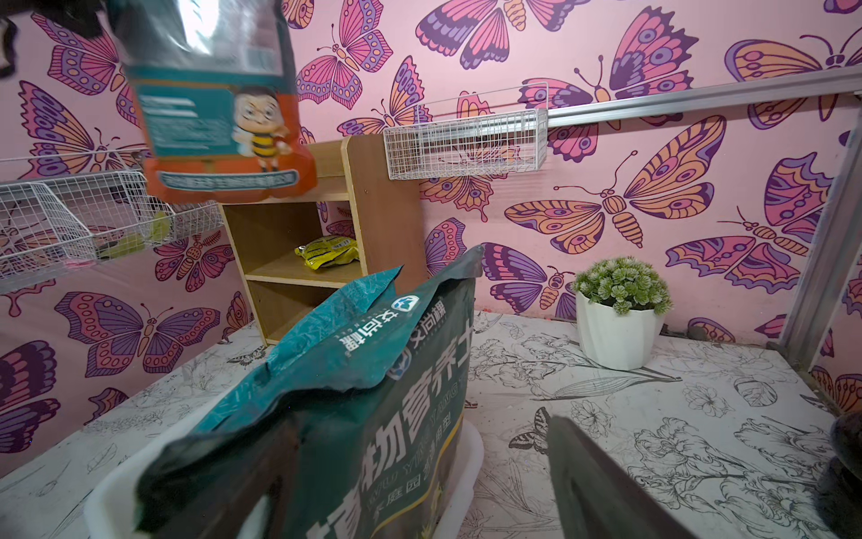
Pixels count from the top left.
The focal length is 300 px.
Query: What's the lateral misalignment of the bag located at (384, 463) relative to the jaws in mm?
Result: left by 20 millimeters
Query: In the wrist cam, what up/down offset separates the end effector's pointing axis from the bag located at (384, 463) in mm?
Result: down by 58 millimeters
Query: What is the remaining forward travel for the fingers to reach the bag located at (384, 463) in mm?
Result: 28 millimeters
